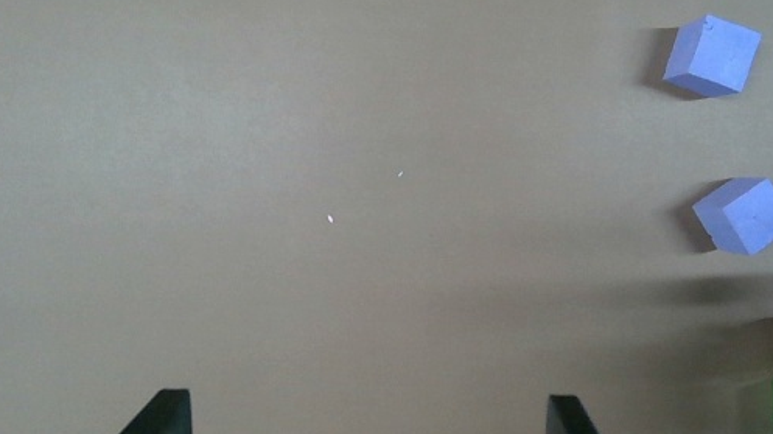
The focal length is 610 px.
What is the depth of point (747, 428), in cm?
68.1
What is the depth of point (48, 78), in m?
0.635
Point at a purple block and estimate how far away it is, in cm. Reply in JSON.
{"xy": [716, 50], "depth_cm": 59.8}
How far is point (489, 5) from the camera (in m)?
0.651
